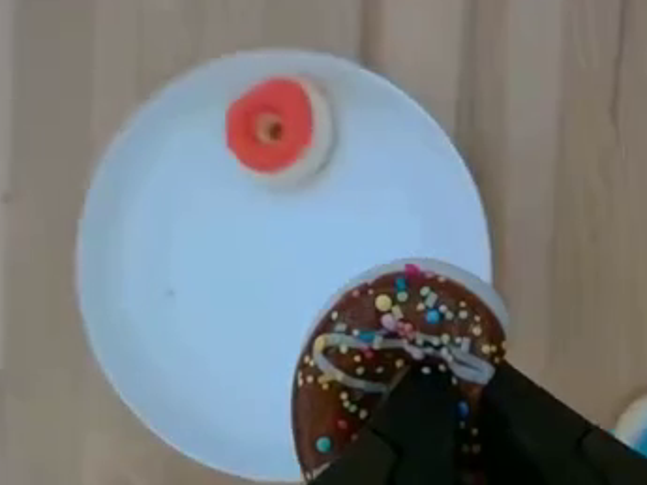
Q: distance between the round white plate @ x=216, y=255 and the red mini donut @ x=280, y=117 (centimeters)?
approx. 7.7 centimeters

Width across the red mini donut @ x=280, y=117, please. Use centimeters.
approx. 4.7 centimeters

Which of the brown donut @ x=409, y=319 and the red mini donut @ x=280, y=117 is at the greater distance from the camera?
the red mini donut

